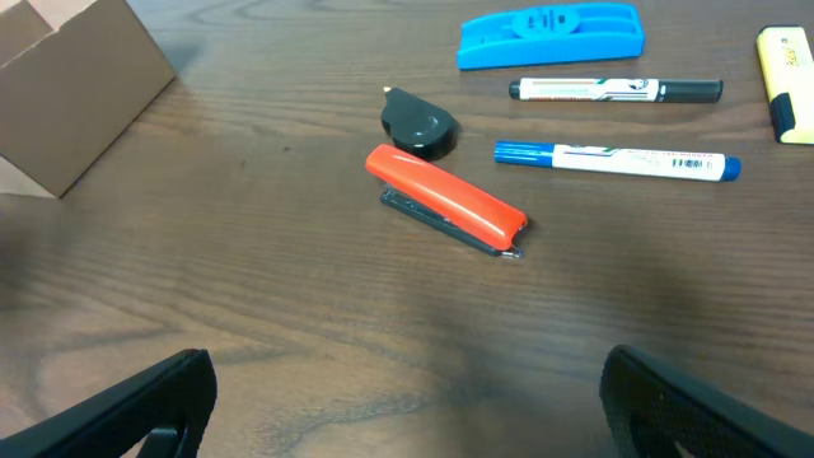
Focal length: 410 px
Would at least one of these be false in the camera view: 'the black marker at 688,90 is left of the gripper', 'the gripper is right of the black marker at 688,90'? Yes
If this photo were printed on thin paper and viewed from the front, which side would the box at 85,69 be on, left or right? Left
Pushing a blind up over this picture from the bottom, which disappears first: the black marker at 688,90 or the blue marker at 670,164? The blue marker
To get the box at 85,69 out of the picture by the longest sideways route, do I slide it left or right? Right
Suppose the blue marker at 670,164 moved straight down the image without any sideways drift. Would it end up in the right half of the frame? Yes
